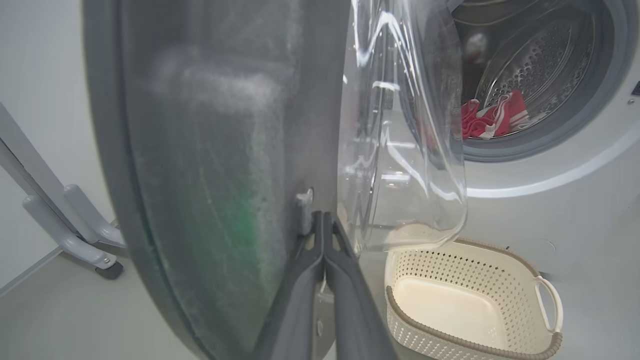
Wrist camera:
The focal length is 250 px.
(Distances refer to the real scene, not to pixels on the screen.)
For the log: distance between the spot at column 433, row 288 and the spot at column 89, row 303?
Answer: Roughly 71.5 cm
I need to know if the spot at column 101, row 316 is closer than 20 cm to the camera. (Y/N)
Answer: N
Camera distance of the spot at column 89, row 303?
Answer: Roughly 45.8 cm
